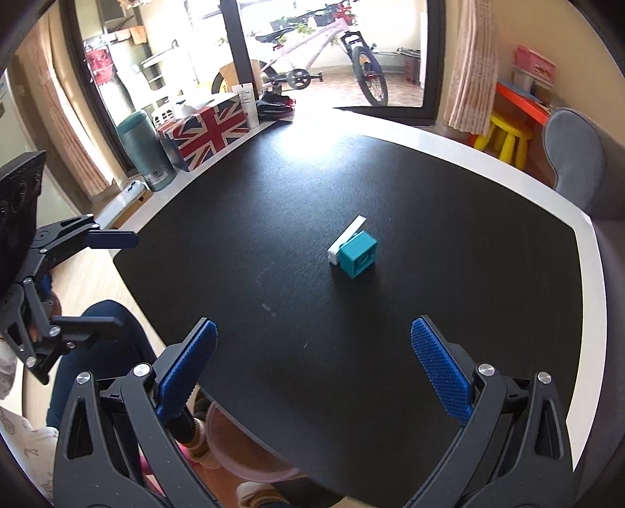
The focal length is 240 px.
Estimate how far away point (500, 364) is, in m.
0.155
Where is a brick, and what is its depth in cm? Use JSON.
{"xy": [358, 254], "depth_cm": 21.0}
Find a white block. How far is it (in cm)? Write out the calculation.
Location: (346, 238)
Edges: (329, 262), (358, 215)
Size in the image = sqrt((358 - 329)^2 + (262 - 215)^2) = 55 px
Real size: about 5.9 cm
Depth = focal length * real size / size in the image = 240 * 5.9 / 55 = 25.7 cm
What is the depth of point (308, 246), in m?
0.263
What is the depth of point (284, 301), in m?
0.227
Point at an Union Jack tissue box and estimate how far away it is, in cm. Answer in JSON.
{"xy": [205, 131], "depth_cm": 38.4}
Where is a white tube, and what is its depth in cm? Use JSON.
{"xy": [247, 104], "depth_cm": 42.9}
